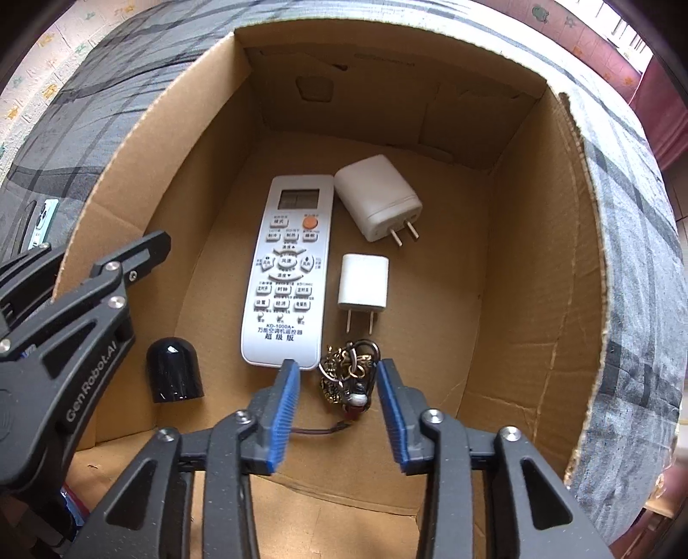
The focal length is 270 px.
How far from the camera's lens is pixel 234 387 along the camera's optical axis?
0.161m

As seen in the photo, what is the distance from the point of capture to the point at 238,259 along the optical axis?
0.586 ft

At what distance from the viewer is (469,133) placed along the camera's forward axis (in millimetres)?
153

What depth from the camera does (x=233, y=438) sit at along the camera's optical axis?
6.6 centimetres

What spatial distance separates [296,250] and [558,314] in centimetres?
14.3

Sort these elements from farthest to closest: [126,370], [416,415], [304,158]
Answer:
[304,158] > [126,370] > [416,415]

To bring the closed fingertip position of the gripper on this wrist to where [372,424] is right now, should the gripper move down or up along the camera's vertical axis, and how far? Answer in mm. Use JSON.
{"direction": "down", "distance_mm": 44}

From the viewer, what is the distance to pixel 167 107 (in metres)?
0.093

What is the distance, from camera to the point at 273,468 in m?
0.063

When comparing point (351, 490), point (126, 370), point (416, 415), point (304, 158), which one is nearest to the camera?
point (416, 415)

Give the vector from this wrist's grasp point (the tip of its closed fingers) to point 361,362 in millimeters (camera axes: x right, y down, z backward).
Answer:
(12, 1, -23)

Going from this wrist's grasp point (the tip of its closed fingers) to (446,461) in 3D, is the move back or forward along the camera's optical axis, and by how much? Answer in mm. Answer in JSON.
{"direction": "back", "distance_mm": 72}

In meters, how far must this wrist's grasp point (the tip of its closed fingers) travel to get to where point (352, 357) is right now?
0.024

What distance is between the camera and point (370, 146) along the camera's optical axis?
193 millimetres

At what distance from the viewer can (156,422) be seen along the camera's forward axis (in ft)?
0.518

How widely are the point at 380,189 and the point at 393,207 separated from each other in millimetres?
16

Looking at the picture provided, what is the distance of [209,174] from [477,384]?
22.8 cm

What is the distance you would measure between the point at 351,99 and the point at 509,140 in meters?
0.125

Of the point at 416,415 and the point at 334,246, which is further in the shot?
the point at 334,246

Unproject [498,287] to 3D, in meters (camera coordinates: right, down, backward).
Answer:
(0.101, -0.007, -0.147)

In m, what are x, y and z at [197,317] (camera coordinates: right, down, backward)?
(-0.102, 0.014, -0.172)

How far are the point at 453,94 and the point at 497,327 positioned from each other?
15.6 centimetres

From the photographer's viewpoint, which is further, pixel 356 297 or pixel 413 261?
pixel 413 261

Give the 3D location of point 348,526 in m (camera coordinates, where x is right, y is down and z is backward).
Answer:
(0.006, 0.142, -0.120)

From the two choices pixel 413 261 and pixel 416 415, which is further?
pixel 413 261

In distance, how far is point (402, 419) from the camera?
7.8 cm

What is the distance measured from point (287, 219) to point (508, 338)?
0.151m
